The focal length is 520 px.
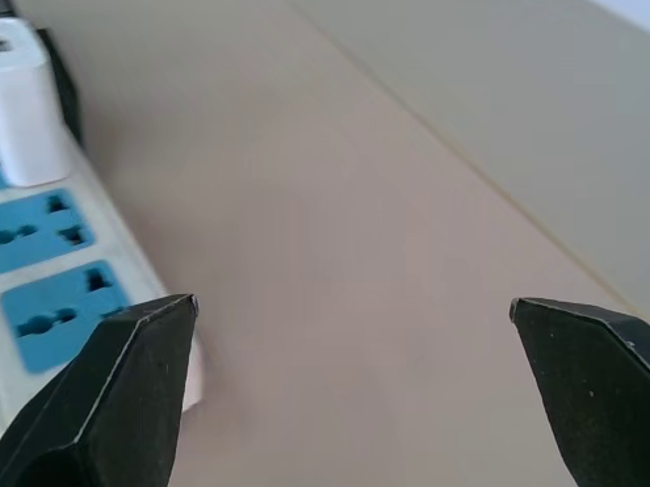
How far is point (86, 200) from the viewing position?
0.210 m

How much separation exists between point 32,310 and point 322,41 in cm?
33.0

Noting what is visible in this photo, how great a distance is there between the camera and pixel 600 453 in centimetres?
7.6

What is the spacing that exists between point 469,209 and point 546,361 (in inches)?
9.07

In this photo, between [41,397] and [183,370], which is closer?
[41,397]

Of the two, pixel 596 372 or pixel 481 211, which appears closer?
pixel 596 372

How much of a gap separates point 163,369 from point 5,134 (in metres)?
0.155

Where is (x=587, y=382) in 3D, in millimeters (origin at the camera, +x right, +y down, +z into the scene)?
(40, 21, 79)

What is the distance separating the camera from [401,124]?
1.202 feet

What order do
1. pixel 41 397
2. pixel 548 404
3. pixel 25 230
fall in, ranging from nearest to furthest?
pixel 41 397 → pixel 548 404 → pixel 25 230

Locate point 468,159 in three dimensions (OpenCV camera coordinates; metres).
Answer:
(0.095, -0.056, 0.347)

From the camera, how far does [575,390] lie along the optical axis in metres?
0.082

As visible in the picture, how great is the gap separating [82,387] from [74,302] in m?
0.126

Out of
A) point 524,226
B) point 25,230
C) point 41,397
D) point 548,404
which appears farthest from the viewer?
point 524,226

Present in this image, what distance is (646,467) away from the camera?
67 millimetres

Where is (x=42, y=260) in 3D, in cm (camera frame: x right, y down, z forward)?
(-10.2, 0.6, 18.4)

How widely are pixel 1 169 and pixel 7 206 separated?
0.020m

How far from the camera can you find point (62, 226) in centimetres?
19.8

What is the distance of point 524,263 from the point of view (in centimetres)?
28.9

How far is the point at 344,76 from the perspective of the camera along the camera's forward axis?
394 millimetres

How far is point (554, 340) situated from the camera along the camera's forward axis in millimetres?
89
